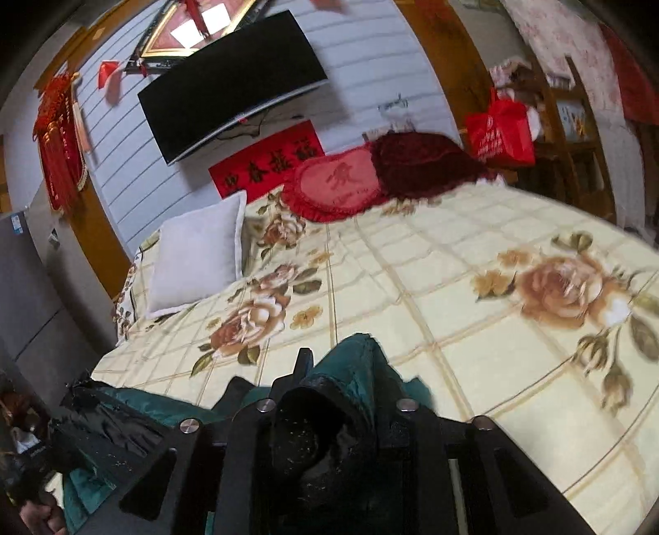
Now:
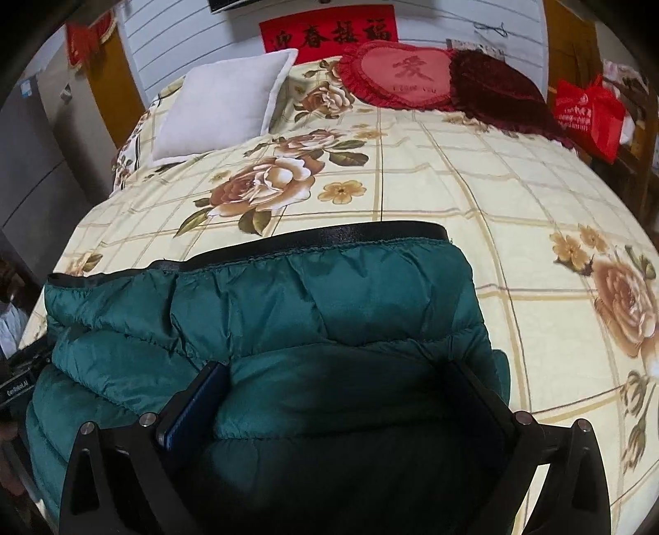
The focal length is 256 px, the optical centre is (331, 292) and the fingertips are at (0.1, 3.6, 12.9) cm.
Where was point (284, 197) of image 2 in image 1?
[266, 332]
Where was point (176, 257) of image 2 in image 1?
[196, 392]
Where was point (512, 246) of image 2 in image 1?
[437, 308]
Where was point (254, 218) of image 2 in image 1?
[248, 353]
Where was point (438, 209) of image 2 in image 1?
[376, 306]
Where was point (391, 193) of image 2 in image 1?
[341, 306]
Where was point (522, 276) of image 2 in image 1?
[447, 326]
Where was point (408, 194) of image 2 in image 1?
[353, 302]
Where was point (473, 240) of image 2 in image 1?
[402, 320]
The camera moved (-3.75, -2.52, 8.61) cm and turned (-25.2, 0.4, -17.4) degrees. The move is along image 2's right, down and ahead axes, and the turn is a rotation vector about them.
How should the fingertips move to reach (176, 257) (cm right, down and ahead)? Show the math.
Match in image 1: (196, 392)
Lens distortion: too large to triangulate
Depth by eye ~ 26.9 cm
Right of the camera ~ -19.0 cm
Down from the camera ~ -4.4 cm
Offset = (right, down, depth) - fingertips = (-19.0, -4.4, 26.9) - (0.1, 3.6, 12.9) = (-19.1, -8.0, 14.0) cm
Between the fingers? no
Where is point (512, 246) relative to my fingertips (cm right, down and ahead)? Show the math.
Match in image 1: (437, 308)
Lens distortion: too large to triangulate
Depth by eye ~ 19.2 cm
Right of the camera ~ 16.9 cm
Down from the camera ~ -4.3 cm
Offset = (right, down, depth) - fingertips = (16.9, -4.3, 19.2) - (0.1, 3.6, 12.9) = (16.8, -7.9, 6.3) cm
Between the fingers? no
